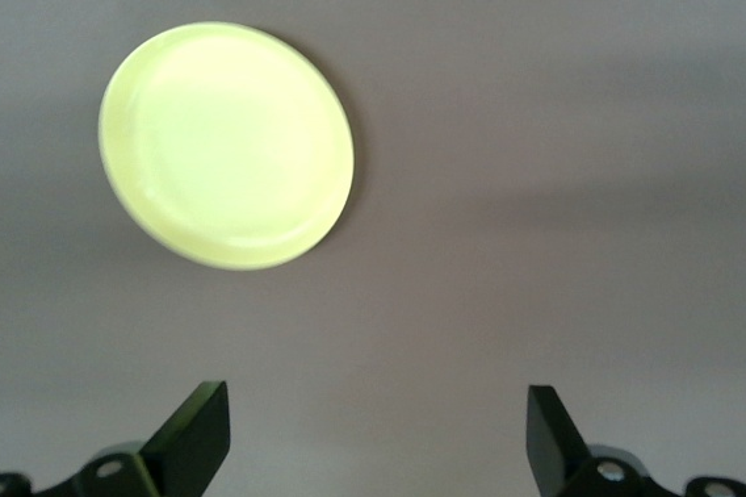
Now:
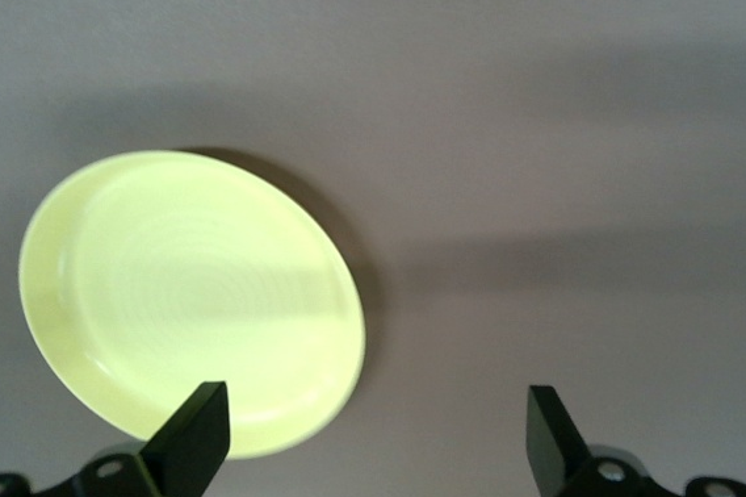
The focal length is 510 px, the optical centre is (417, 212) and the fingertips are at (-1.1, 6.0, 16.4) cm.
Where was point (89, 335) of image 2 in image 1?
[142, 165]
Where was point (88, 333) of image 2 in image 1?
[141, 163]
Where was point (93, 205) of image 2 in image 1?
[168, 57]
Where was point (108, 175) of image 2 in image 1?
[185, 37]
